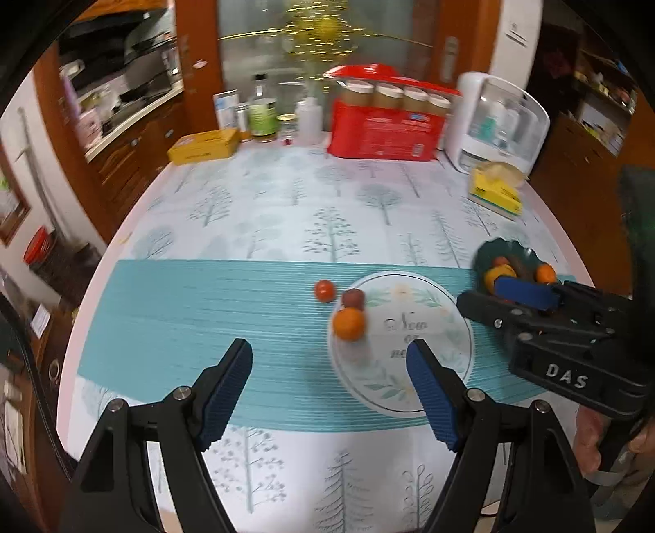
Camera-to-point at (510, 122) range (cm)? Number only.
45.8
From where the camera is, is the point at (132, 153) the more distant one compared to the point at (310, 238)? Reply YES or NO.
YES
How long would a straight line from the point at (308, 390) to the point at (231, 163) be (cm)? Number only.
52.3
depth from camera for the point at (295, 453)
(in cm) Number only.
21.7
